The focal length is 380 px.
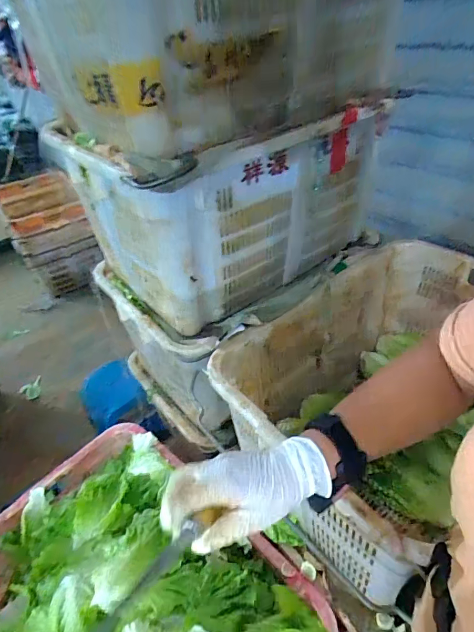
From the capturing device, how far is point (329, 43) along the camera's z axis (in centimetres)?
61.8

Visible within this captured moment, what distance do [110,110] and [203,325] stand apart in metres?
0.429

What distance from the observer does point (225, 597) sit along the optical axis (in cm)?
65.0

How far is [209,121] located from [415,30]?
1.854ft

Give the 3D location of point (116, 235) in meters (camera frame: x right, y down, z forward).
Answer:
(-0.232, -0.156, 0.725)

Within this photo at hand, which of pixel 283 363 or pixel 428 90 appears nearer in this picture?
pixel 283 363

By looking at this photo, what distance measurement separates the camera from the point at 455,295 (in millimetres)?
943

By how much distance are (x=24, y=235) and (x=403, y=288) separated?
73.57 inches

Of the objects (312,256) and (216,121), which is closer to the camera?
(216,121)

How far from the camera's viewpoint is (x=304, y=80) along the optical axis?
67.9cm

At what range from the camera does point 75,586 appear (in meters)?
0.621

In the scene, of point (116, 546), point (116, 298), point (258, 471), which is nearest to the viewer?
point (258, 471)

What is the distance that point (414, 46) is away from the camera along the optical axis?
82.9cm

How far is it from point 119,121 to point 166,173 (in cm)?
9.0

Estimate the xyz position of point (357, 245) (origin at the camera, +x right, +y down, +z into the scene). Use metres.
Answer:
(0.309, -0.181, 0.963)

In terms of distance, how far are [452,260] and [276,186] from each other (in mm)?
523

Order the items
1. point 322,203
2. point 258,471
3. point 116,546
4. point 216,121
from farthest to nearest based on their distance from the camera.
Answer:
point 322,203, point 116,546, point 216,121, point 258,471

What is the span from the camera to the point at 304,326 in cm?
82.5

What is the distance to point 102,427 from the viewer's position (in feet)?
4.649

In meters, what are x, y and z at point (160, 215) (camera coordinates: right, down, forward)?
(-0.118, -0.153, 0.575)

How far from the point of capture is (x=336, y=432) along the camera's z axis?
36.2cm

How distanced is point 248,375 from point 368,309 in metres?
0.421

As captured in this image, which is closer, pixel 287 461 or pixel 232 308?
pixel 287 461
